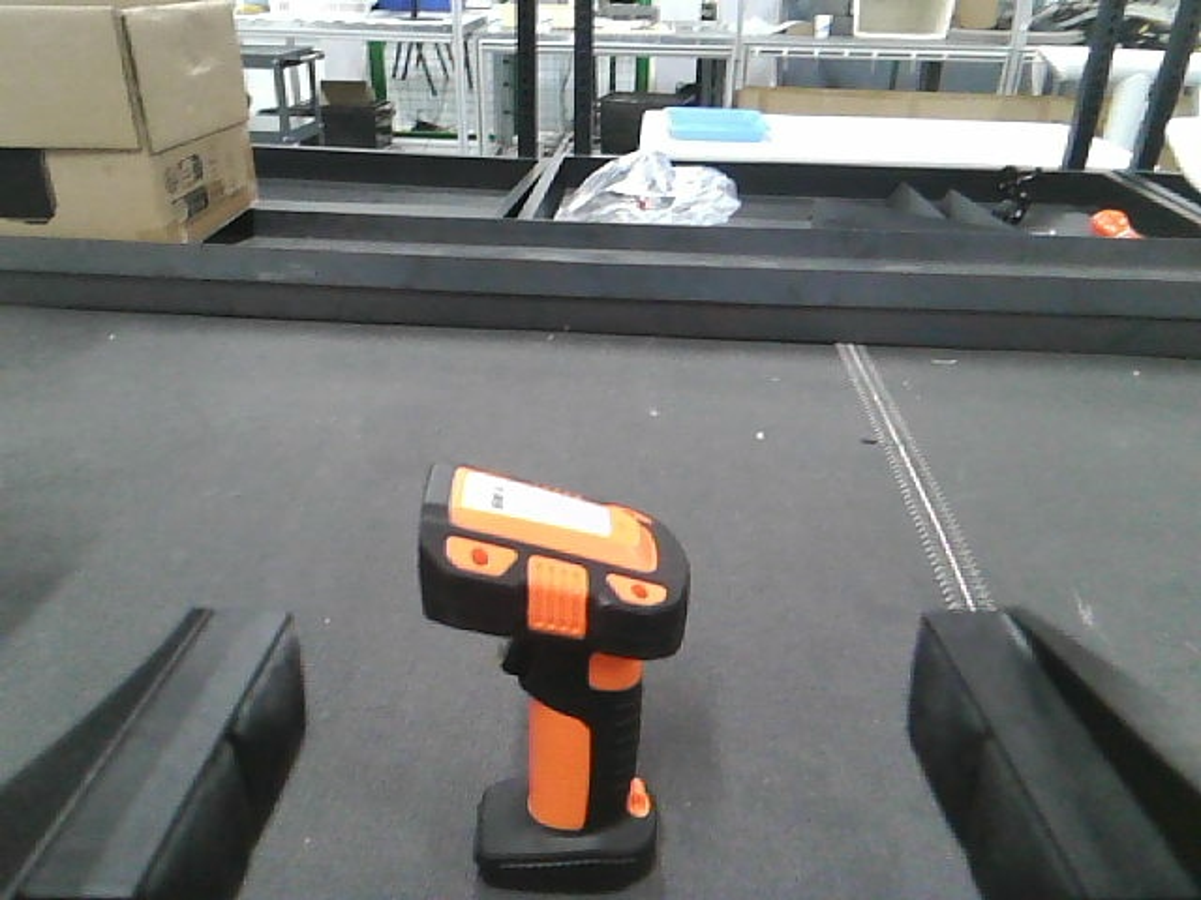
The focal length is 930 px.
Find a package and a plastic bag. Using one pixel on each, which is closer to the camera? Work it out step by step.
Package: pixel (122, 132), depth ~ 93.5 cm
Plastic bag: pixel (640, 188), depth ~ 164.0 cm
Depths: 93.5 < 164.0
Closer to the camera: package
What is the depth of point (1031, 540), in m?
0.633
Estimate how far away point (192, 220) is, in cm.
106.2
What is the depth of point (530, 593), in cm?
31.1
